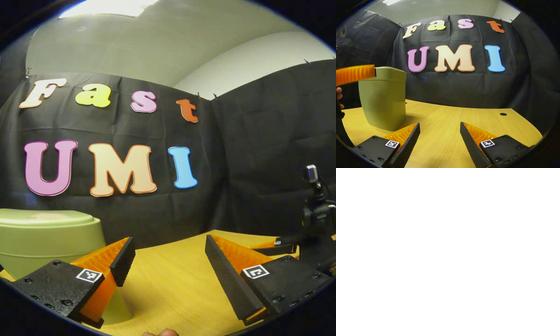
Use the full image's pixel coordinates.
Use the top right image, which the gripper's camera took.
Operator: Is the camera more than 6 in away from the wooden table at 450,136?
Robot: Yes
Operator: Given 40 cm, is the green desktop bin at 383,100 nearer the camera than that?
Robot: Yes
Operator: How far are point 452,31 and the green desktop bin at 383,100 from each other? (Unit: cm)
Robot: They're about 96.8 cm apart.
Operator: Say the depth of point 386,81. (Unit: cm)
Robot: Point 386,81 sits about 23.2 cm away.
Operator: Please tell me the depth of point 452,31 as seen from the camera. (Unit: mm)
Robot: Maybe 758 mm.
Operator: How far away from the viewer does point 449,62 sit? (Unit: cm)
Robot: It's about 75.7 cm away.
